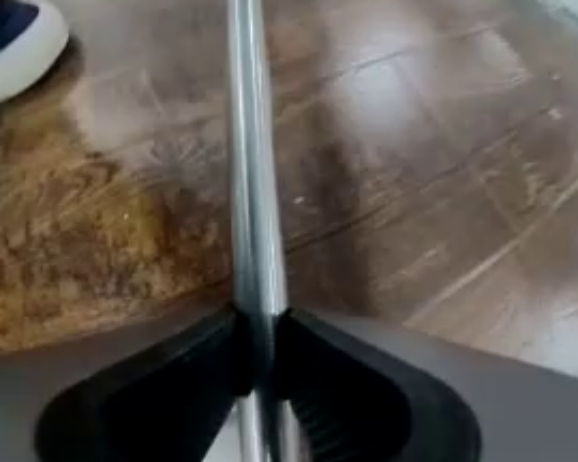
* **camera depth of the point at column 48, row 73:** 7.6 in
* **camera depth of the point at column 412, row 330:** 6.9 in
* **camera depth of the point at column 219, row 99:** 7.9 in
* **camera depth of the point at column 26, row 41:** 6.3 in
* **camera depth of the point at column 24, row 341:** 5.9 in
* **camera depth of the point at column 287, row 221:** 7.3 in
